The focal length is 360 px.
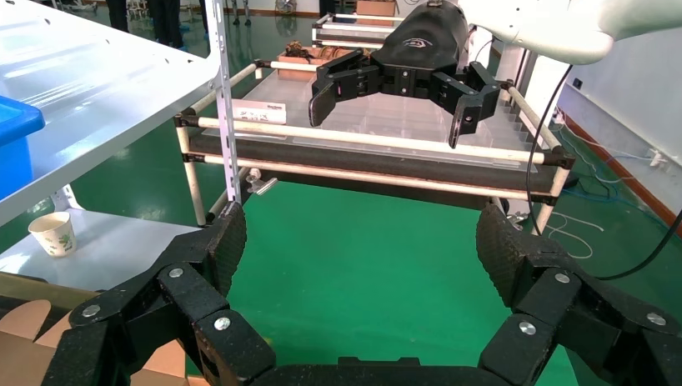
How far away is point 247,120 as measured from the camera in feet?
3.656

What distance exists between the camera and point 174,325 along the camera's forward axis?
0.106m

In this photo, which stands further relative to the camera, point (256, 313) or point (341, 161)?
point (341, 161)

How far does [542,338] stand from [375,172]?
981 millimetres

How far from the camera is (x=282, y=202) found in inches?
30.68

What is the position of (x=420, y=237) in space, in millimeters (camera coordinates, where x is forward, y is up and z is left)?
(711, -87, -156)

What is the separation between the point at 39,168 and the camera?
1.189ft

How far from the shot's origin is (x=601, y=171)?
2731mm

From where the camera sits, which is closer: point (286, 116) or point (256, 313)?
point (256, 313)

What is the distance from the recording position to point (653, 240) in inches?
82.25

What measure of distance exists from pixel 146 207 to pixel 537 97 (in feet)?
6.719

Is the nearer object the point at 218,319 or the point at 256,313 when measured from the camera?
the point at 218,319

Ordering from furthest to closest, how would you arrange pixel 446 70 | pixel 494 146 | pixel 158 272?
pixel 494 146 → pixel 446 70 → pixel 158 272

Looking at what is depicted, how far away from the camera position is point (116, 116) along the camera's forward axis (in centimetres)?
47.8

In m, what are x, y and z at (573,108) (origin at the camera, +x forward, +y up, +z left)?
(3.340, 0.784, -2.160)

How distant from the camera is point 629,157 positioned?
8.387 ft

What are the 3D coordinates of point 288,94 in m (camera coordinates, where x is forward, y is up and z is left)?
(1.395, 0.377, 0.203)

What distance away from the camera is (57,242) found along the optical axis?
2.587 feet

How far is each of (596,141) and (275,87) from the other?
2806 millimetres

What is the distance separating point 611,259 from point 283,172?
6.171 ft

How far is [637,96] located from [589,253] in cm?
141.7

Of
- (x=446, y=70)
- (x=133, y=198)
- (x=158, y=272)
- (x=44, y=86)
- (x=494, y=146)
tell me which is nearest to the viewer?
(x=158, y=272)

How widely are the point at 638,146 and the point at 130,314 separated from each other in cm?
324.0
